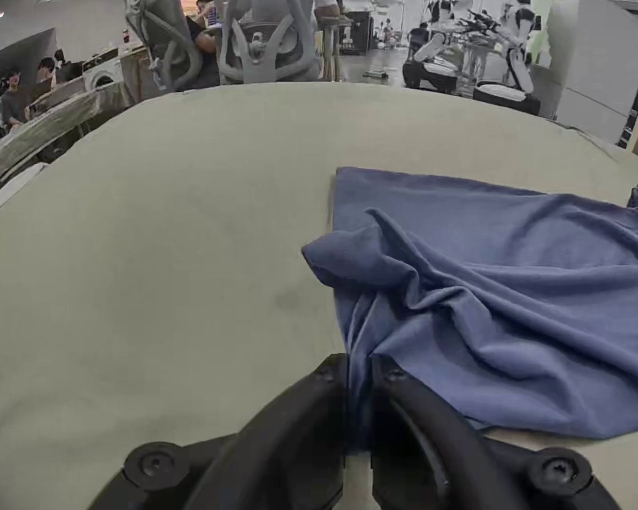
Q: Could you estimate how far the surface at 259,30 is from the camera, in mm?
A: Roughly 890 millimeters.
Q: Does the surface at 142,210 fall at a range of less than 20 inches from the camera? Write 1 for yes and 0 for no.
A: 1
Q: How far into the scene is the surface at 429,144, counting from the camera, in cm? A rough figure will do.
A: Estimated at 36 centimeters.
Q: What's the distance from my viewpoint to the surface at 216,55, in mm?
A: The camera is 1105 millimeters from the surface at 216,55.
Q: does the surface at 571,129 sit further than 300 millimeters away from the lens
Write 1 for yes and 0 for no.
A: 1
